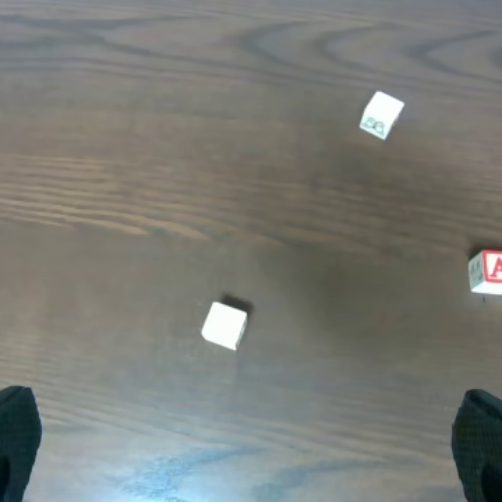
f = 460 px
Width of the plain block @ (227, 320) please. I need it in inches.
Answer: Roughly 1.3 inches
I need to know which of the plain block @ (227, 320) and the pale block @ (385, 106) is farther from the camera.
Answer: The pale block
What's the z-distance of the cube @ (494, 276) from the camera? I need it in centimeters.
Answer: Roughly 38.6 centimeters
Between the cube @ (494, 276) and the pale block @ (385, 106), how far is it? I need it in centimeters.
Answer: Roughly 19.3 centimeters
